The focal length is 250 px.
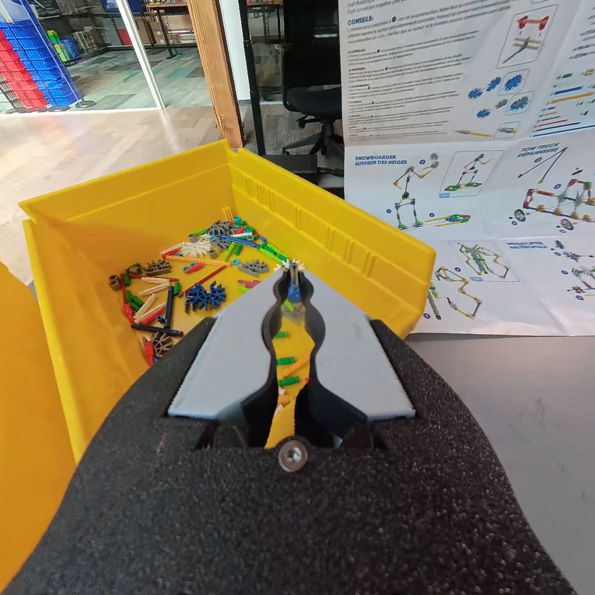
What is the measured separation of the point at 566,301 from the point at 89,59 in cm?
743.5

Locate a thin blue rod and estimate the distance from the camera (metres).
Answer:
[293, 291], 0.141 metres

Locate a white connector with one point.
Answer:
(288,263)

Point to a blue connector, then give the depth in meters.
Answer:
(206, 294), 0.265 meters

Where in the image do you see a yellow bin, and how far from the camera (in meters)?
(335,244), 0.236 meters

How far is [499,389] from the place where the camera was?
20.7cm

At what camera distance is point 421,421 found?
0.06 metres

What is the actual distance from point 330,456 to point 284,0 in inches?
88.63

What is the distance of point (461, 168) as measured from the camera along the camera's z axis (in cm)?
31.3

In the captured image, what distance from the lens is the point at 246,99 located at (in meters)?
3.02

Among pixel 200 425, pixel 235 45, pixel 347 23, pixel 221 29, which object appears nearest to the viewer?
pixel 200 425

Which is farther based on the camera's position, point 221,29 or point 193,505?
point 221,29

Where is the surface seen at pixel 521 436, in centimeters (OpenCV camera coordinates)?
(16.7, 10.3, 18.6)

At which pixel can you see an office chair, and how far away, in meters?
[309,96], 1.616 meters

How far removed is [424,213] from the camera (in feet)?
1.15

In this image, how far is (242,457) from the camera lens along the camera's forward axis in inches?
2.04

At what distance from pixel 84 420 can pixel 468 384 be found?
0.26 m

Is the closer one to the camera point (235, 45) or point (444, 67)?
point (444, 67)

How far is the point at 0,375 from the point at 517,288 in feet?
1.39

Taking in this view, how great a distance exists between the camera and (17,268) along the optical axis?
4.350ft

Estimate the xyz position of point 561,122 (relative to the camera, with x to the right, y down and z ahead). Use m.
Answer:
(0.275, -0.183, 0.260)

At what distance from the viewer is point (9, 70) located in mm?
3038
